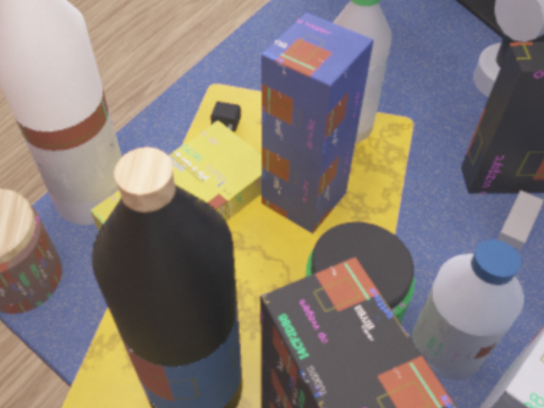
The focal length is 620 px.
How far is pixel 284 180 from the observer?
2.030ft

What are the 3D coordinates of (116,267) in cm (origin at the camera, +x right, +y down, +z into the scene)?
(-8.9, 3.6, 34.4)

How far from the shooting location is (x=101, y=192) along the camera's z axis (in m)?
0.627

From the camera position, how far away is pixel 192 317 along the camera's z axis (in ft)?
1.193

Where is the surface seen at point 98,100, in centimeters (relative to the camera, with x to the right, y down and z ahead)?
(-16.1, -9.6, 55.2)

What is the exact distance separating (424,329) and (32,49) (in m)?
0.398

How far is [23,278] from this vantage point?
1.813 feet

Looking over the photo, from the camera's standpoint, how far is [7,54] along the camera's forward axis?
46.6cm

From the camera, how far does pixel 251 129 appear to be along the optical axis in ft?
2.441

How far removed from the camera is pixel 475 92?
2.566 feet

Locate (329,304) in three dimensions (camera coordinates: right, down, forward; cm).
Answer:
(3.2, 5.8, 37.3)

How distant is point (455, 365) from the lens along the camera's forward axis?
0.552 meters

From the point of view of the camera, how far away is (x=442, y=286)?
0.502 meters
